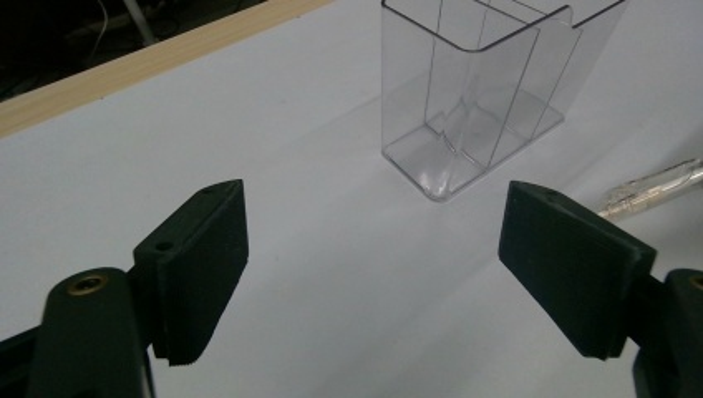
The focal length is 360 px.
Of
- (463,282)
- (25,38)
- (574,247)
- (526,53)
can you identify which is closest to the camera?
(574,247)

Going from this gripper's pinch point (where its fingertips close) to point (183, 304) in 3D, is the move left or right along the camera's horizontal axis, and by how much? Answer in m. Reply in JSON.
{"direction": "left", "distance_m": 0.043}

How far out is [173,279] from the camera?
69mm

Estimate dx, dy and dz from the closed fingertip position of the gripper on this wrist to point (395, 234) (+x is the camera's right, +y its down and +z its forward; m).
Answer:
(0.016, 0.019, 0.100)

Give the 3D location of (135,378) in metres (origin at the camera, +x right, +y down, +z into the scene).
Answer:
(-0.029, 0.024, 0.048)

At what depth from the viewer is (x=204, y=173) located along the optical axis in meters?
0.249

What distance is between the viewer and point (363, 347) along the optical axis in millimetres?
175

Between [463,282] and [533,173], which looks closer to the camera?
[463,282]

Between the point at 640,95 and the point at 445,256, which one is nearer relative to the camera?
the point at 445,256

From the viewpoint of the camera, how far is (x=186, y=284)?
2.82 inches

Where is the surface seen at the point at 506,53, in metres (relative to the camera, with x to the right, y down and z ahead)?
(0.065, -0.061, 0.150)

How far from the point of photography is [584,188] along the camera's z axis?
0.727ft

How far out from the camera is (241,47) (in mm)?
340

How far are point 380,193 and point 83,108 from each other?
26.5 cm

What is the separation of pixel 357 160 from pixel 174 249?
18.6 centimetres

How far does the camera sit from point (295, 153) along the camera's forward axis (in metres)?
0.255

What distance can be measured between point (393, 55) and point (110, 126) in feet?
0.781

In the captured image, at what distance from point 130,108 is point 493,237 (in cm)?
29.7

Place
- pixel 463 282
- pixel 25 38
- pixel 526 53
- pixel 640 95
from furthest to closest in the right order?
pixel 25 38 > pixel 640 95 > pixel 463 282 > pixel 526 53

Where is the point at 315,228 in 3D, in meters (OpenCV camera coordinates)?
(-0.022, 0.017, 0.217)

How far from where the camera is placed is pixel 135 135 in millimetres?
277

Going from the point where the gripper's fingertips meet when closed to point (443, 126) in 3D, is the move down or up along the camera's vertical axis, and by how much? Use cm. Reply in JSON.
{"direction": "up", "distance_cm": 3.8}

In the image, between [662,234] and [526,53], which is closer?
[526,53]

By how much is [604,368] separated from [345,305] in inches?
4.85

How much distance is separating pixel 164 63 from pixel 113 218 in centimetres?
20.7

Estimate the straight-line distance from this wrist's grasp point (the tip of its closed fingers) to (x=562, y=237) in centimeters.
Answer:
4.9

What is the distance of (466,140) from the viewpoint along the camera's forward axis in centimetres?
18.3
